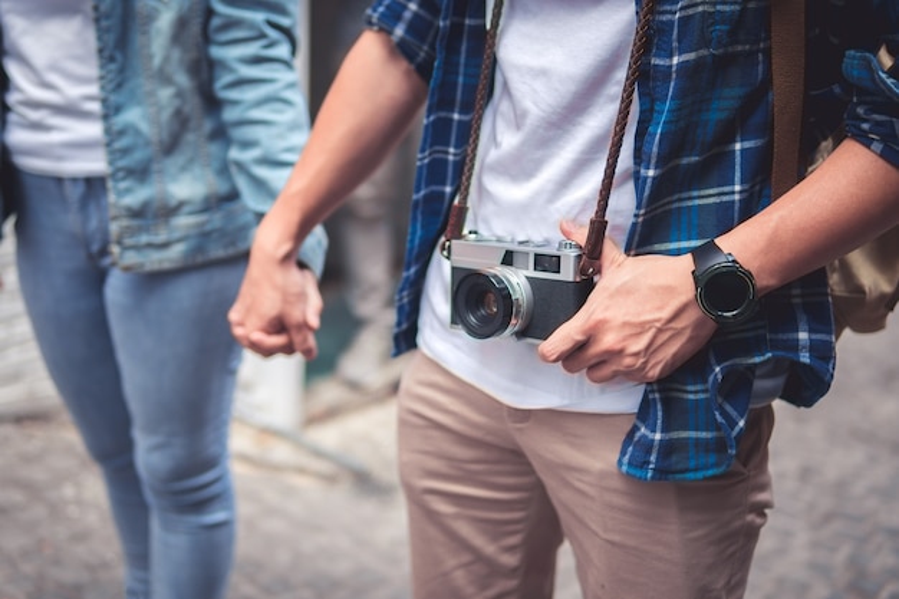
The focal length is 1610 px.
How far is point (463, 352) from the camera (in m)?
1.55
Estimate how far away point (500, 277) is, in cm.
142.4
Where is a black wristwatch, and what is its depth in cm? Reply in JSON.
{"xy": [723, 285], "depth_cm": 132.3}
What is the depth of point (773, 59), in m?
1.35
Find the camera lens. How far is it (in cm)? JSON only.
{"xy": [491, 303], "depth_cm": 144.7}
